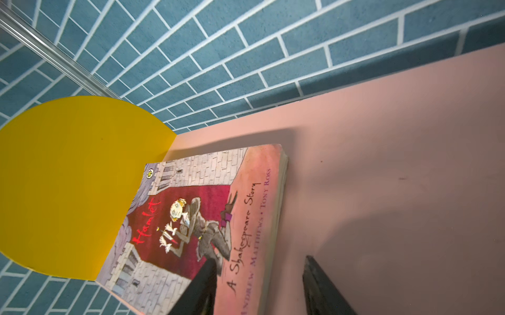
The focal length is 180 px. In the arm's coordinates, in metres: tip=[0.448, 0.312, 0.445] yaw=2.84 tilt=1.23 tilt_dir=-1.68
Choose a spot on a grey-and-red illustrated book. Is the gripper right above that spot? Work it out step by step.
Grey-and-red illustrated book: pixel (208, 218)
Going straight down, the gripper lands at: (266, 272)
Offset right in the image ≈ -0.049 m
Offset up in the image ≈ 0.041 m
Image right, in the arm's axes = (cos(yaw), sin(yaw)) = (cos(2.84), sin(2.84)) = (-0.955, 0.297)
Image up, in the arm's axes = (-sin(yaw), cos(yaw)) = (-0.297, -0.955)
Move = offset right * image right + offset up * image up = -0.049 * (-0.955, 0.297) + 0.041 * (-0.297, -0.955) = (0.035, -0.054) m
Target = tip + move = (0.448, 0.312) + (0.035, -0.054) = (0.483, 0.258) m
Distance to move = sqrt(0.035^2 + (-0.054)^2) = 0.064 m
Lined up (within 0.02 m)? 0.064 >= 0.02, so no
